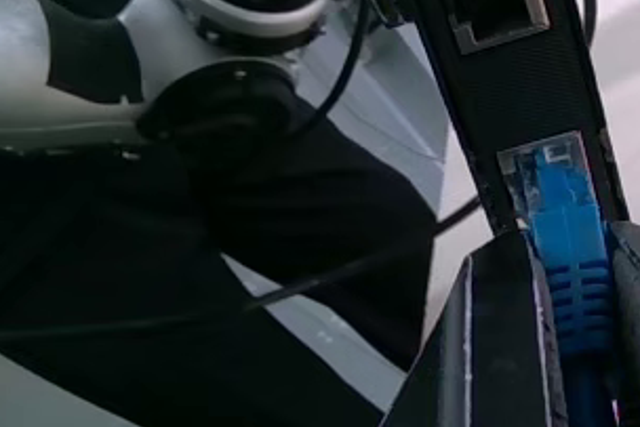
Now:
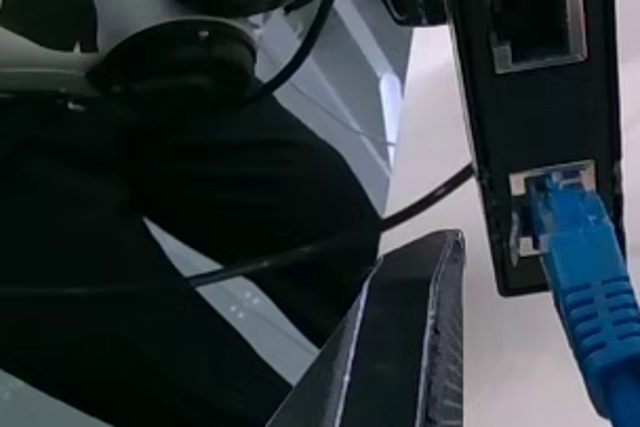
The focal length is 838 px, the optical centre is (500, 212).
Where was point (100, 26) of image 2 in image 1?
[143, 77]
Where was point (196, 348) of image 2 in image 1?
[280, 376]
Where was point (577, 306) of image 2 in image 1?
moved
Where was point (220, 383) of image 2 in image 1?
[305, 409]
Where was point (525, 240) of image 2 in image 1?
moved
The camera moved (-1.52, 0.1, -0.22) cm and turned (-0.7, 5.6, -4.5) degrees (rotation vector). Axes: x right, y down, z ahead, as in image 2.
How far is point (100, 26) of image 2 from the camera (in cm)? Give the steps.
Same point in image 1: (143, 77)
Lens distortion: small
Corrected for the turn = (143, 77) rotated by (0.7, -5.6, 4.5) degrees = (54, 27)
Disparity in x = 54 − 100 = -46 px
Pixels from centre = 54 − 500 = -446 px
Depth = (focal length × move right − pixels from centre × move ahead) / disparity = (838 × (-1.52) − (-446) × (-0.22)) / (-46) = (-1273.76 − 98.12) / (-46) = -1371.88 / (-46) = 29.8 cm
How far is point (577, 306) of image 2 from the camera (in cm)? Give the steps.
Same point in image 1: it moved, so can't triangulate
Depth by eye ≈ 9.7 cm
